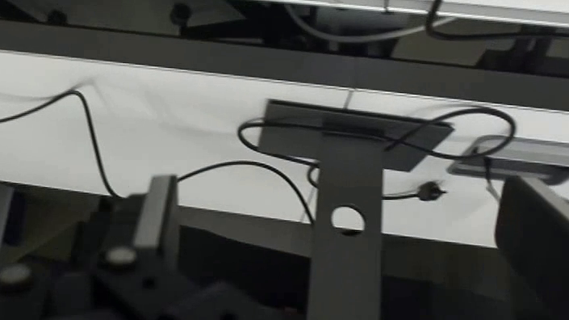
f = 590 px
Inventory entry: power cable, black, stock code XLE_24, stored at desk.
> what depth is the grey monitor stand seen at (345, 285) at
66.7 centimeters
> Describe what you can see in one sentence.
A dark grey stand with a round hole in its upright is on a white desk, with black cables lying around it and dark, blurry objects in the foreground.
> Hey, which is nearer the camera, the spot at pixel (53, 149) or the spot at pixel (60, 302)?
the spot at pixel (60, 302)
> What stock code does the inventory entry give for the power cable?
The stock code given for the power cable is XLE_24.
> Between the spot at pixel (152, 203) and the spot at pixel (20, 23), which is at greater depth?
the spot at pixel (20, 23)
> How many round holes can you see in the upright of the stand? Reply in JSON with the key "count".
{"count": 1}
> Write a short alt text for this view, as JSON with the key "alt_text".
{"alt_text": "Tilted view of a white desk with a dark grey stand and loose black cables"}
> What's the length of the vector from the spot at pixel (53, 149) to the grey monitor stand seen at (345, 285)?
60.7 centimeters
